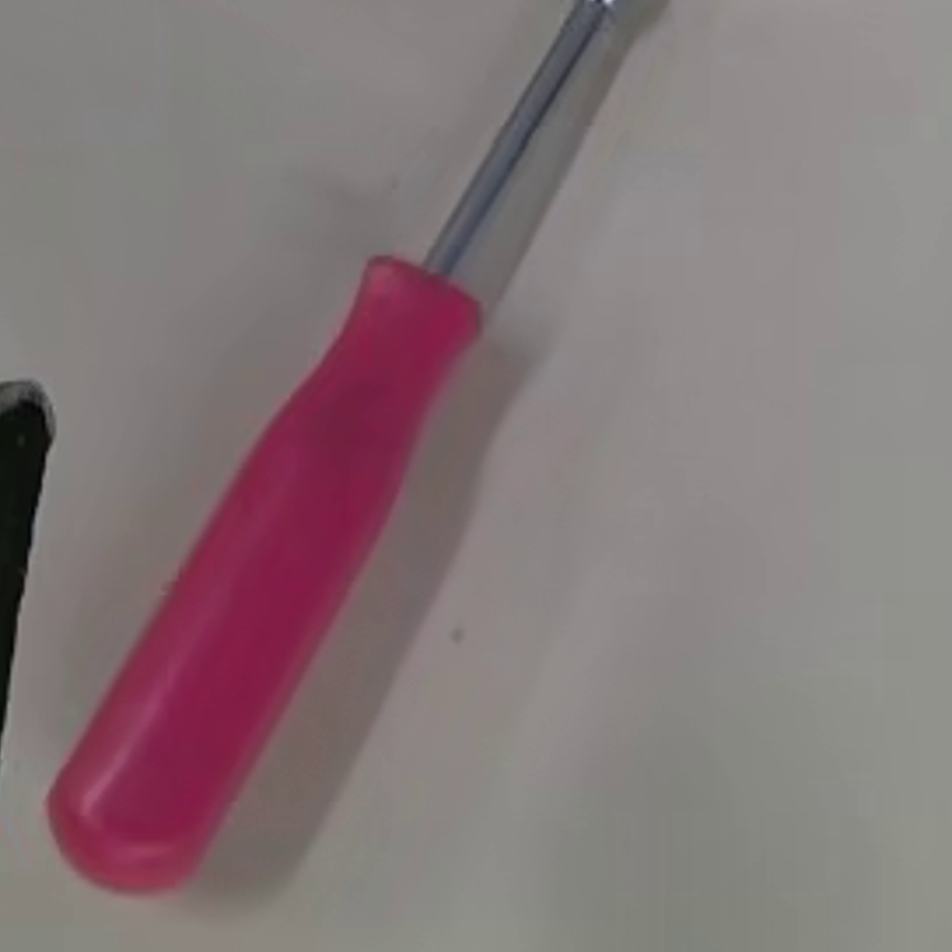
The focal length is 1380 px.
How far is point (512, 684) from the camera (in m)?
0.175
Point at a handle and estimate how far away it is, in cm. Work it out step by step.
Pixel: (169, 747)
Endpoints: (94, 881), (430, 275)
Span in pixels = √((430 - 94)² + (881 - 275)²) = 693 px
True span ≈ 8.6 cm
Depth = focal length × true span / span in pixels = 1380 × 8.6 / 693 = 17.1 cm
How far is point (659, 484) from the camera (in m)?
0.185
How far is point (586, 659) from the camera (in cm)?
17.6
